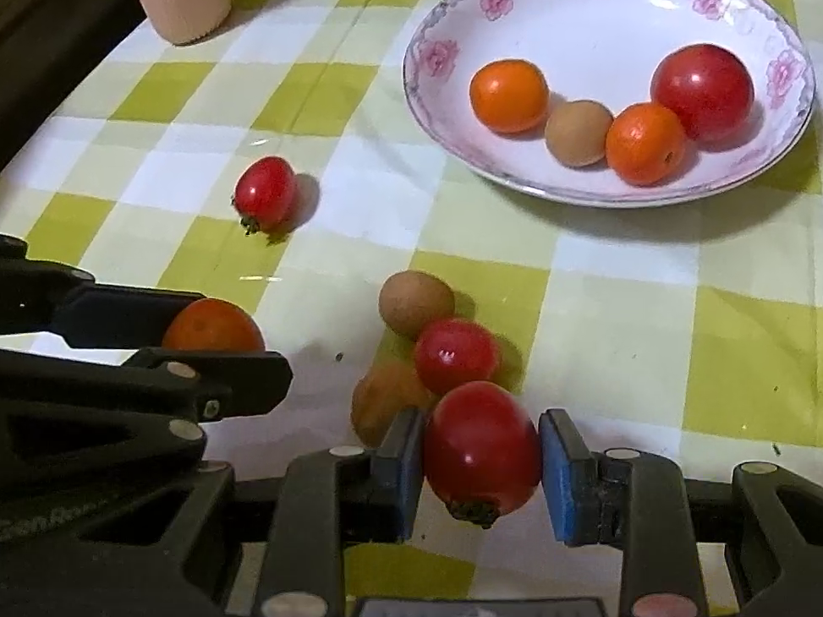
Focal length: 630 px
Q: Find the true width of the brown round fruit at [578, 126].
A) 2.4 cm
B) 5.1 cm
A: A)
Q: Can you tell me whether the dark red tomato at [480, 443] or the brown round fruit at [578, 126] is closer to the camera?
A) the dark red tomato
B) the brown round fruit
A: A)
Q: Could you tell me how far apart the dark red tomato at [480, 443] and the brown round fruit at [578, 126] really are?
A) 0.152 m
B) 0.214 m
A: A)
